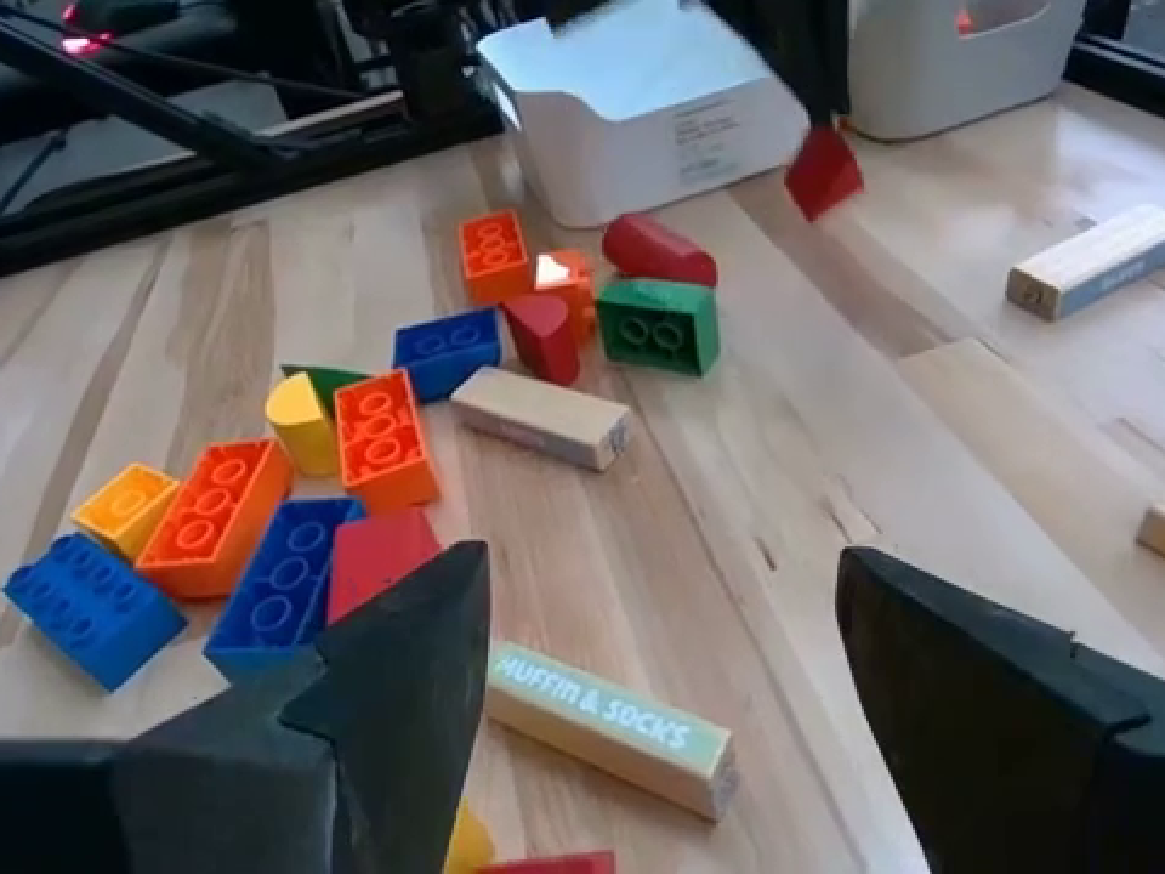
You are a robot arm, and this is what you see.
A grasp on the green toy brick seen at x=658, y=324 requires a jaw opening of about 0.035 m.
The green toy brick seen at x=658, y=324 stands 0.032 m high.
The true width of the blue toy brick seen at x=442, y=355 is 0.045 m.
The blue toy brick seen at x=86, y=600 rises 0.024 m from the table.
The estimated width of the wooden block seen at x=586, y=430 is 0.026 m.
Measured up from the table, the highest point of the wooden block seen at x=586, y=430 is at 0.015 m.
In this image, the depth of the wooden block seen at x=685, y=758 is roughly 0.187 m.
